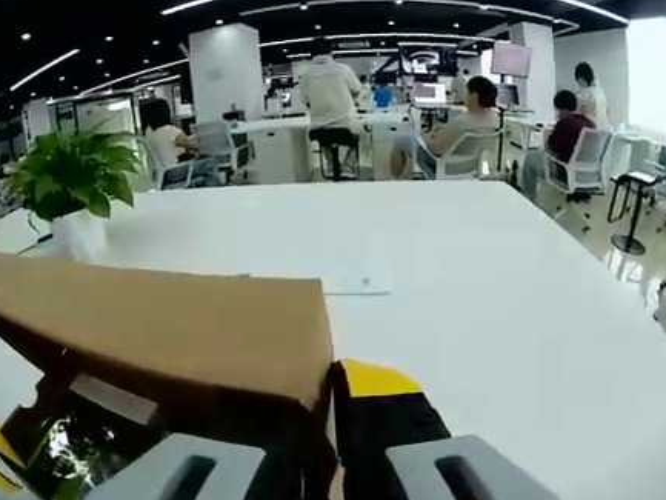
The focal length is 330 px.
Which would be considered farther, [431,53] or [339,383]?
[431,53]

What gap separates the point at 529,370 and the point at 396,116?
3065 mm

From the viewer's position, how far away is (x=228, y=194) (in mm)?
1008

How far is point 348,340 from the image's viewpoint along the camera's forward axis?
1.337 ft

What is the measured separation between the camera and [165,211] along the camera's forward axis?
903 millimetres

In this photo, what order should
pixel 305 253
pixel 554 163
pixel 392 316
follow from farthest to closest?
pixel 554 163 → pixel 305 253 → pixel 392 316

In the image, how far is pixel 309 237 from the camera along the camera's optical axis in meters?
0.685

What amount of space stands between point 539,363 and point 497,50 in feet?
10.975

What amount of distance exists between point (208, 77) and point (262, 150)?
8.906 feet

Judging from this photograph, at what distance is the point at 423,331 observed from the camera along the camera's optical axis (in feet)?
1.354

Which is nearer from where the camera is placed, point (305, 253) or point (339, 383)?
point (339, 383)

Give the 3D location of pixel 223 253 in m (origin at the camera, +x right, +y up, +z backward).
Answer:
(-0.224, -0.009, -0.644)

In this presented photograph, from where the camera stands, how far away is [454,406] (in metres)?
0.299

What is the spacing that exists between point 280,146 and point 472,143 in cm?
184.8

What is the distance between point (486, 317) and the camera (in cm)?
42.1

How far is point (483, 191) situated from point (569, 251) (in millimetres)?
403

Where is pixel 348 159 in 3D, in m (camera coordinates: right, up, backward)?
(0.145, 0.816, -2.852)

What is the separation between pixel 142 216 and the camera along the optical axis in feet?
2.871

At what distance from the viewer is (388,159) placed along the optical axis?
115.12 inches

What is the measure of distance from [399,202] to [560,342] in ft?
1.895

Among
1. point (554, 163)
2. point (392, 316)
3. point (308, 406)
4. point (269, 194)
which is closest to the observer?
point (308, 406)

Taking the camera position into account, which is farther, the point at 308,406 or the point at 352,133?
the point at 352,133

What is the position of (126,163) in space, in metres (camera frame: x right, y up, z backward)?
(-0.471, 0.188, -0.616)
